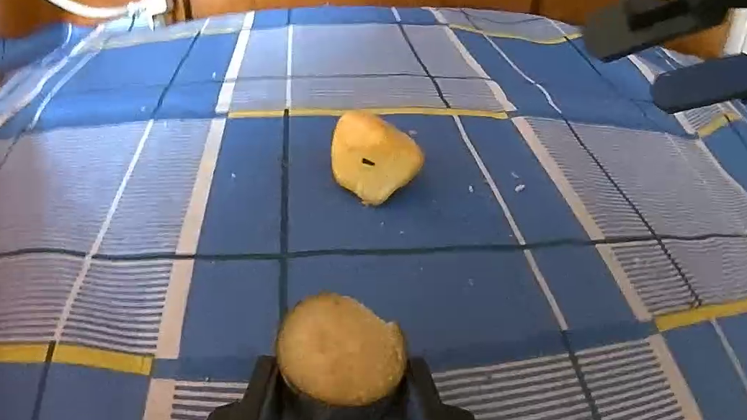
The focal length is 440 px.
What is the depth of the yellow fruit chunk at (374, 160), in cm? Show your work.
Actual size ≈ 3.7 cm
Edge pixels: (334, 129), (405, 184)
Size in the image = √((405 − 334)² + (184 − 129)²) = 90 px
Distance from the camera = focal length × actual size / size in the image = 440 × 3.7 / 90 = 18.1 cm
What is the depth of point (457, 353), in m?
0.13
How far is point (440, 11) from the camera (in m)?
0.37
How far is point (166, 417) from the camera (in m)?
0.11
